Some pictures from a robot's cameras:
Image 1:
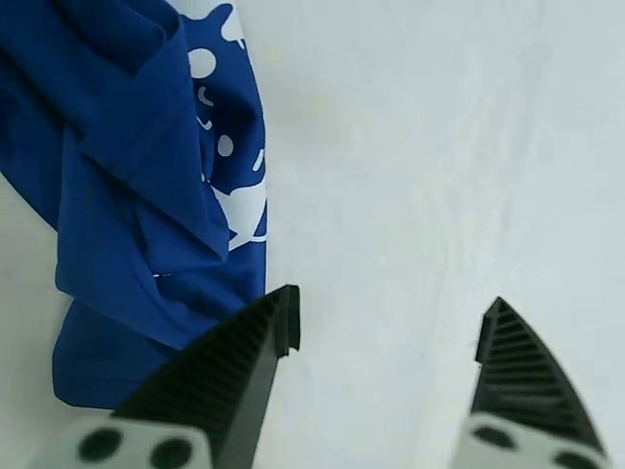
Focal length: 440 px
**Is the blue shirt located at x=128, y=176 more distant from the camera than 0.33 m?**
Nope.

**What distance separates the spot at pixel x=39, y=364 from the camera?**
0.232 m.

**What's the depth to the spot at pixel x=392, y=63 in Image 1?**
0.180 m.

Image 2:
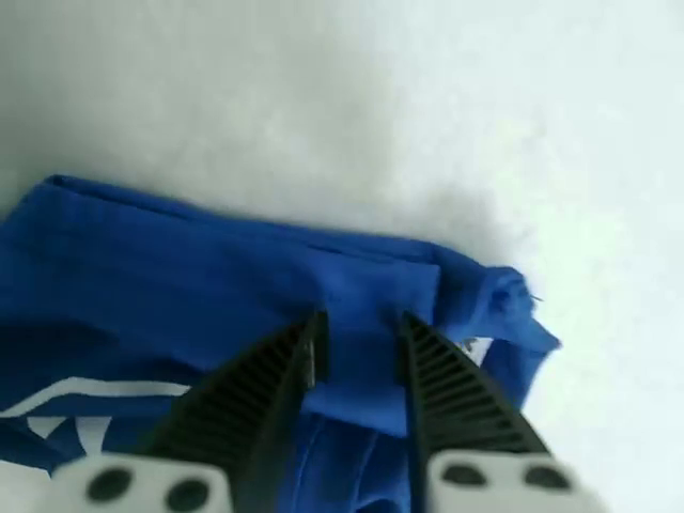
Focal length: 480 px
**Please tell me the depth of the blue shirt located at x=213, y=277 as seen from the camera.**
0.134 m.

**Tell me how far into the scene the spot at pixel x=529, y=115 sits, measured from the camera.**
0.118 m.

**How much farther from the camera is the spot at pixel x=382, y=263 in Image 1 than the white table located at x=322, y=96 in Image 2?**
0.093 m.

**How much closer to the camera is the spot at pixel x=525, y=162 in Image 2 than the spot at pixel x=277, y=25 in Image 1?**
0.052 m.

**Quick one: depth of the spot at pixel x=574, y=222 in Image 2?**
0.133 m.

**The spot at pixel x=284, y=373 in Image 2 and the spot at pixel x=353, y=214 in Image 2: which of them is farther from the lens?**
The spot at pixel x=353, y=214 in Image 2.

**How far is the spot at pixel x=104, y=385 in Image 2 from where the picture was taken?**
0.146 m.

